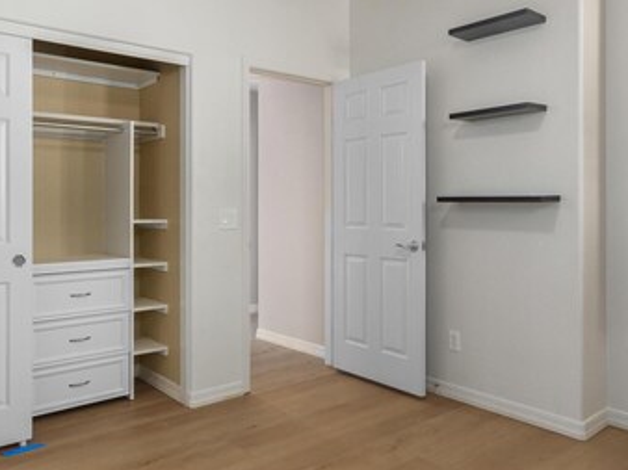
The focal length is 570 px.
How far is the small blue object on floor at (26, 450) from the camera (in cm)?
279.3
